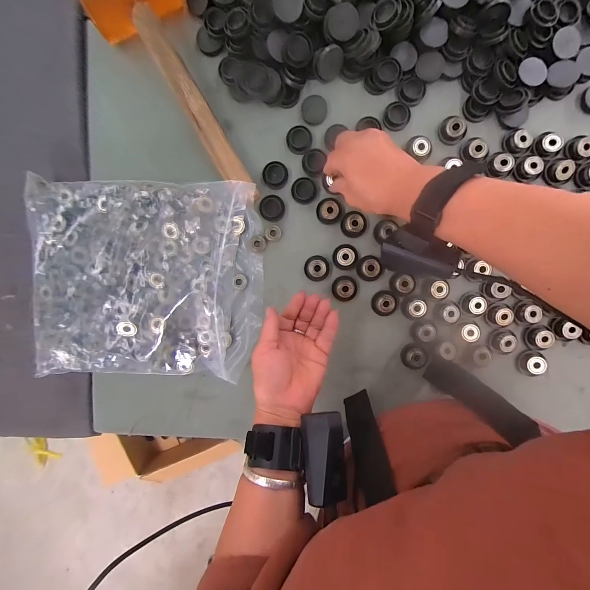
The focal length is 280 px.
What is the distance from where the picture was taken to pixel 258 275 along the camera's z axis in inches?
14.50

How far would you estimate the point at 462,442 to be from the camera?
0.239 meters

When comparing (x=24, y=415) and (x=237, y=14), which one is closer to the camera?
(x=237, y=14)

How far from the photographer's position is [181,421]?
1.249 ft

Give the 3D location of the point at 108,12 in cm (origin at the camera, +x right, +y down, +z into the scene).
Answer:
(-20.9, -31.7, 31.7)

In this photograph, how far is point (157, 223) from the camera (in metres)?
0.333

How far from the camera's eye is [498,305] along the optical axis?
35.4 centimetres

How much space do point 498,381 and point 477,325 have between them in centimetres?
8.0

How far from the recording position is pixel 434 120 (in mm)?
351

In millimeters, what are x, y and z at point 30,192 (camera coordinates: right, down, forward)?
(-314, -121, 336)

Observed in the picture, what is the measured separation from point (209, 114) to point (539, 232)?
0.343 meters

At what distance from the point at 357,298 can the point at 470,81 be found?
0.951ft

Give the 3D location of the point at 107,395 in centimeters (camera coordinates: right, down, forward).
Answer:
(-30.2, 16.3, 45.7)

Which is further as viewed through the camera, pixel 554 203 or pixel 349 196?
pixel 349 196

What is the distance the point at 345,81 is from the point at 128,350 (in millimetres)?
415

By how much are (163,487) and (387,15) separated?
60.07 inches

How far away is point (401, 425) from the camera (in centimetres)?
27.5

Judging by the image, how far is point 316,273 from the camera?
352 mm

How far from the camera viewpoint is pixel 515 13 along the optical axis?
12.84 inches

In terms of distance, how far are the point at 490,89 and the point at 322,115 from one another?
0.194 metres

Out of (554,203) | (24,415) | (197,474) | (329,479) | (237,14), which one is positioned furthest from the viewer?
(197,474)

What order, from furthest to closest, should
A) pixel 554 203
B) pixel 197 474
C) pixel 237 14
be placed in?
1. pixel 197 474
2. pixel 237 14
3. pixel 554 203

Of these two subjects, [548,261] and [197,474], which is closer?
[548,261]
